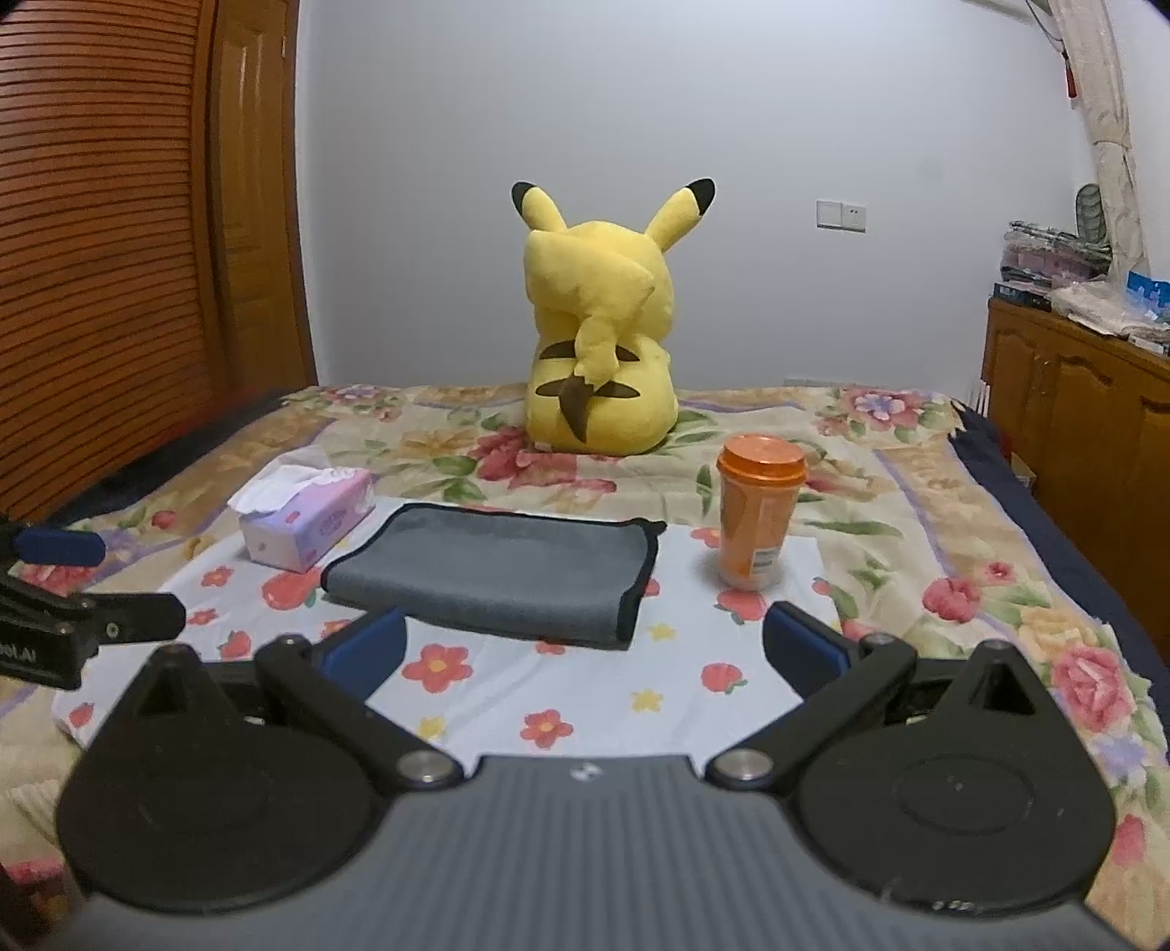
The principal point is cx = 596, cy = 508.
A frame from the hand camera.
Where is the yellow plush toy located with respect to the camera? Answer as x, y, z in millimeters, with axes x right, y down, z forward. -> (7, -285, 730)
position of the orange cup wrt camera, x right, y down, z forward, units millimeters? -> (151, -9, 447)
